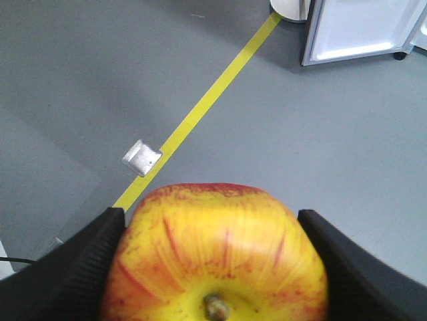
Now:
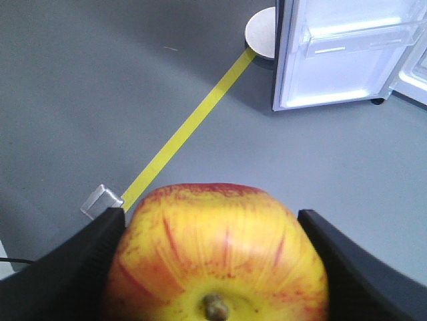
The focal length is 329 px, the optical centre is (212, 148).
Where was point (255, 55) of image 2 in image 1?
[281, 19]
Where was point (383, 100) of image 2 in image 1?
[405, 55]
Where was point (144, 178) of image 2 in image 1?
[180, 132]
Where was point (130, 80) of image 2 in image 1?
[160, 45]
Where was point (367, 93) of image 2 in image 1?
[392, 45]
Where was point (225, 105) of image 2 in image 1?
[253, 66]
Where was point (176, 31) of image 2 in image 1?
[202, 0]
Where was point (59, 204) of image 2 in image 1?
[101, 157]
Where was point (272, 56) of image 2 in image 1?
[297, 18]
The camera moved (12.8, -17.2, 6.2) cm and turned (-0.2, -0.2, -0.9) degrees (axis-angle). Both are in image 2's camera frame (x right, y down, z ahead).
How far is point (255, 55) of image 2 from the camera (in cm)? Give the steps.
Match in image 1: (281, 19)
Lens distortion: small
Without the rotation = (281, 19) rotated by (0.2, 0.2, 0.9) degrees = (284, 19)
Parallax in y = 19 - 55 = -36 px
Pixels from centre = 19 - 148 = -129 px
Depth = (focal length * move down - pixels from centre * move ahead) / parallax = (329 * (-17.2) - (-129) * 6.2) / (-36) = (-5658.8 - (-799.8)) / (-36) = -4859 / (-36) = 135.0 cm
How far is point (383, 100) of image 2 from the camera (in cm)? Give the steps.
Match in image 1: (405, 55)
Lens distortion: small
Without the rotation = (405, 55) rotated by (0.2, 0.2, 0.9) degrees = (408, 57)
Parallax in y = 57 - 100 = -43 px
Pixels from centre = 57 - 148 = -91 px
Depth = (focal length * move down - pixels from centre * move ahead) / parallax = (329 * (-17.2) - (-91) * 6.2) / (-43) = (-5658.8 - (-564.2)) / (-43) = -5094.6 / (-43) = 118.5 cm
